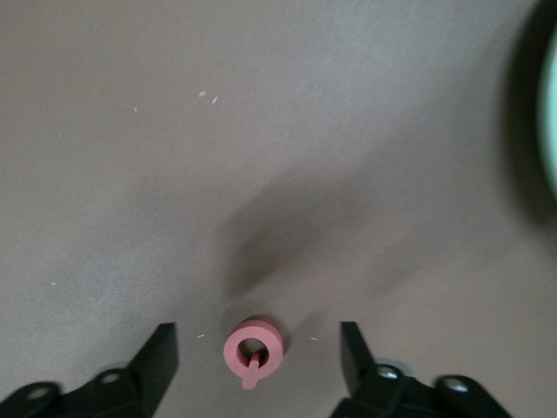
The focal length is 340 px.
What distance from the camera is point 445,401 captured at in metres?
0.095

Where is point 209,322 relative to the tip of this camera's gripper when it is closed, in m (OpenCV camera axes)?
(-0.029, 0.004, 0.027)

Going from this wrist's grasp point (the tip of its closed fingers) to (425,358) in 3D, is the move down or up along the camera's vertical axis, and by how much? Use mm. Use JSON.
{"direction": "down", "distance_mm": 25}

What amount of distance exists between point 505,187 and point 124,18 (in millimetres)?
212

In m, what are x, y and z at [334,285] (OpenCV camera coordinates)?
(0.030, 0.041, 0.186)

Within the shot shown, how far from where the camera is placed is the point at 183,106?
172 millimetres

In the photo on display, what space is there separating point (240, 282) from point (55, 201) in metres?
0.109

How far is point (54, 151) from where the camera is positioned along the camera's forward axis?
0.176 metres

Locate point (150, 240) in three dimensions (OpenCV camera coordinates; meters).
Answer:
(-0.071, 0.017, 0.183)

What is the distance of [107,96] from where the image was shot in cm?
17.1

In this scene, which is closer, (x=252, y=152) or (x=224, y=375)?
(x=252, y=152)

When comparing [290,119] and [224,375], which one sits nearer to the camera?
[290,119]

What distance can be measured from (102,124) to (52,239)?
0.070m

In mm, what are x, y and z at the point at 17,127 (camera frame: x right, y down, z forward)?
(-137, -43, 174)

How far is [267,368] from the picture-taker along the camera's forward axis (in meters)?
0.189

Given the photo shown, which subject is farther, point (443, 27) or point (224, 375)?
point (224, 375)

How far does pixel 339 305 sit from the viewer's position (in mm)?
188

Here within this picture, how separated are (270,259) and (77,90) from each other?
0.133m

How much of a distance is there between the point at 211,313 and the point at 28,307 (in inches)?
4.12

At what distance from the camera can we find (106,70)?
0.556 ft

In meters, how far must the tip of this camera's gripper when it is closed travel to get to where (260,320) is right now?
0.026

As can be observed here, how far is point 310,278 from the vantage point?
0.185 metres

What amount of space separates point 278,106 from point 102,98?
91 millimetres

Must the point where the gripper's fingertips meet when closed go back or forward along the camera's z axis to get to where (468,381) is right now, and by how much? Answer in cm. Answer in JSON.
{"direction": "back", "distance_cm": 6.4}

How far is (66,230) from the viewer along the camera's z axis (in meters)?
0.183
